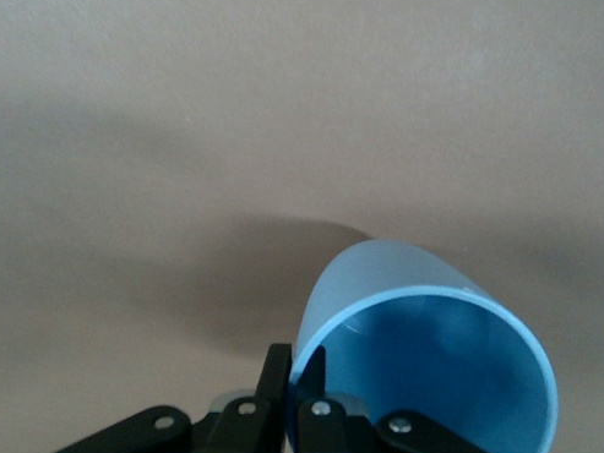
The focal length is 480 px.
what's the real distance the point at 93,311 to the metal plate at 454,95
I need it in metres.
I can't spot any metal plate.

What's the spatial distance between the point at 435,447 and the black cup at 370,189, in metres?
I don't see the black cup anywhere in the frame.

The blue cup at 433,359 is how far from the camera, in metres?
0.210 m

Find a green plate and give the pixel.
This photo doesn't show any green plate.

